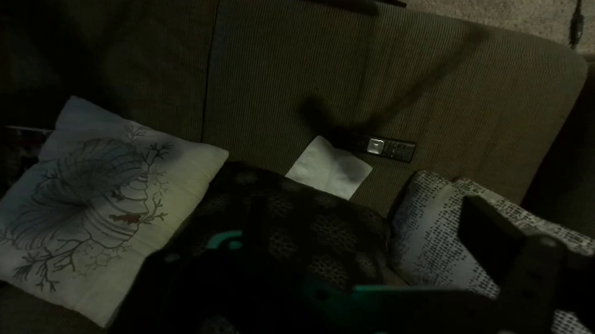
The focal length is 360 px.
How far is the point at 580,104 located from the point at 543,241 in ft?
2.929

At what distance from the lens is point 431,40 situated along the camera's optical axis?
765mm

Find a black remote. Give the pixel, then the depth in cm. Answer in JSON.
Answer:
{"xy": [393, 148], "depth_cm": 83.6}

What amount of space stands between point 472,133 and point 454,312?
83.3cm

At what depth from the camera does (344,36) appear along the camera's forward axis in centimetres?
77.1

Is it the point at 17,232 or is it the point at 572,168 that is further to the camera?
the point at 572,168

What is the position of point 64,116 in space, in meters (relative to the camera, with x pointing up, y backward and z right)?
(0.121, -0.854, -0.558)

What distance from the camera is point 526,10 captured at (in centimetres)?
111.1

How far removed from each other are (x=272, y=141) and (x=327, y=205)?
204 millimetres

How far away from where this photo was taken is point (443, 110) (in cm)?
81.0

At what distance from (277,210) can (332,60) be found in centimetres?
35.2

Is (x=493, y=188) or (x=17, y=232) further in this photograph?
(x=493, y=188)

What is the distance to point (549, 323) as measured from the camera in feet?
0.245

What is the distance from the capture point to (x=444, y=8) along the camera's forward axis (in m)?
1.123

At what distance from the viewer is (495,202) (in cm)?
76.2

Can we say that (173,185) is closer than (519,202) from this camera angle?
Yes

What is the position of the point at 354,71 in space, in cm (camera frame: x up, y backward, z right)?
(21.3, -79.2, 12.7)

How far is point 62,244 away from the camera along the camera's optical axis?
2.148 feet
